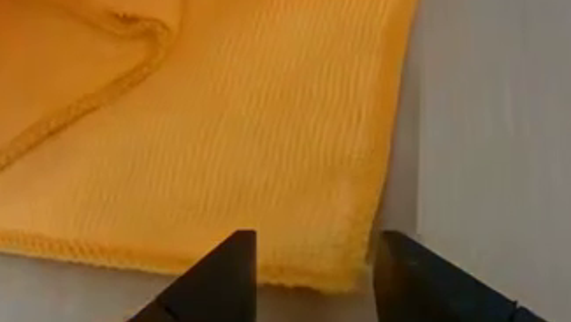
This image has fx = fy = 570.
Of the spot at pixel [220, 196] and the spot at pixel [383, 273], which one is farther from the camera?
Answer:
Probably the spot at pixel [220, 196].
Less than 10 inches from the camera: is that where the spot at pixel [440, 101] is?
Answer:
Yes
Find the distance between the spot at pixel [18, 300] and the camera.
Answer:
The spot at pixel [18, 300] sits about 5.4 inches away.
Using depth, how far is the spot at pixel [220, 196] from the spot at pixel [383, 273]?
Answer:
2.0 inches
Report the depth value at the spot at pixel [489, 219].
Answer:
About 4.8 inches from the camera.
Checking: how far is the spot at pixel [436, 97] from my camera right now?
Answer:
Estimated at 5.5 inches.
